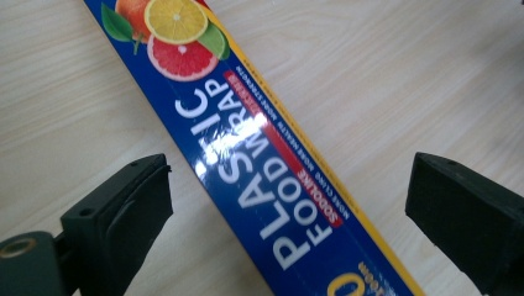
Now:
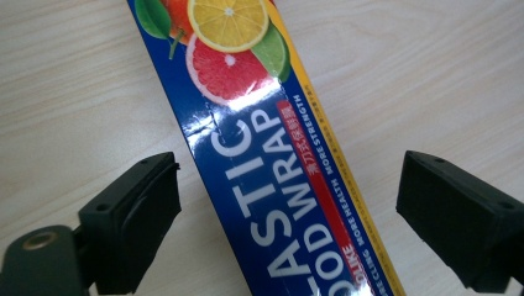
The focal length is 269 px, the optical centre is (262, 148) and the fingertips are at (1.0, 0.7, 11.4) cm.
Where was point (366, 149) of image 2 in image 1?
[315, 125]
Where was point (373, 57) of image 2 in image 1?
[304, 54]
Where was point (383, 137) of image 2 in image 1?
[327, 113]
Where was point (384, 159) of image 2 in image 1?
[332, 130]
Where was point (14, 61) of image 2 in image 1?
out of view
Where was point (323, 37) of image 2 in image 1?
[261, 45]
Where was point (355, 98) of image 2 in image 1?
[297, 86]
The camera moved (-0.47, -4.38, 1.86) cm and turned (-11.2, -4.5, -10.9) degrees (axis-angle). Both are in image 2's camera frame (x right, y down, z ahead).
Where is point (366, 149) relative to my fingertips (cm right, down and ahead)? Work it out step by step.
Same point in image 1: (315, 125)
Lens distortion: small
Without the rotation = (315, 125) rotated by (11.2, 4.5, 10.9) degrees = (348, 83)
Shift in y = 83 − 149 = -66 px
Pixels from centre = 83 − 148 = -65 px
Depth = (focal length × move down − pixels from centre × move ahead) ÷ shift = (269 × (-4.38) − (-65) × 1.86) ÷ (-66) = (-1178.22 − (-120.9)) ÷ (-66) = -1057.32 ÷ (-66) = 16.0 cm
Right of the camera = (x − centre x) × depth ÷ focal length = (366 − 262) × 16.0 ÷ 269 = 6.2 cm
Down from the camera = (y − centre y) × depth ÷ focal length = (149 − 148) × 16.0 ÷ 269 = 0.1 cm
From the fingertips = (right, down, depth) − fingertips = (6.2, 0.1, 16.0) − (1.0, 0.7, 11.4) = (5.2, -0.6, 4.6) cm
Between the fingers? no
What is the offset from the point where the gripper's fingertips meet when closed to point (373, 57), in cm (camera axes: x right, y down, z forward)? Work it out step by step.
Same point in image 1: (304, 54)
Lens distortion: small
Without the rotation = (304, 54) rotated by (11.2, 4.5, 10.9) degrees = (355, 1)
Shift in y = 1 − 57 = -56 px
Pixels from centre = 1 − 148 = -147 px
Depth = (focal length × move down − pixels from centre × move ahead) ÷ shift = (269 × (-4.38) − (-147) × 1.86) ÷ (-56) = (-1178.22 − (-273.42)) ÷ (-56) = -904.8 ÷ (-56) = 16.2 cm
Right of the camera = (x − centre x) × depth ÷ focal length = (373 − 262) × 16.2 ÷ 269 = 6.7 cm
Down from the camera = (y − centre y) × depth ÷ focal length = (57 − 148) × 16.2 ÷ 269 = -5.5 cm
From the fingertips = (right, down, depth) − fingertips = (6.7, -5.5, 16.2) − (1.0, 0.7, 11.4) = (5.7, -6.2, 4.8) cm
Between the fingers? no
